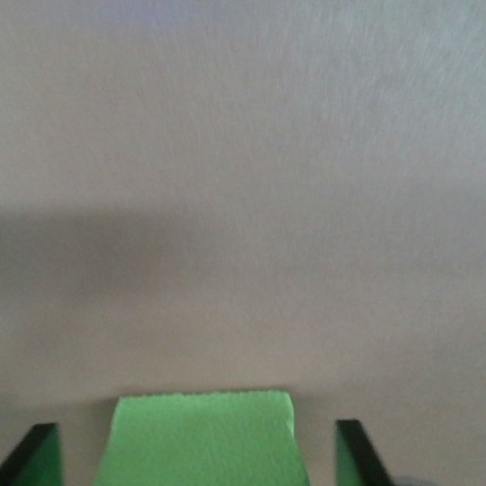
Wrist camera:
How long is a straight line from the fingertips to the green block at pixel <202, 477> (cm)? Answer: The fingertips are 2.4 cm from the green block at pixel <202, 477>.
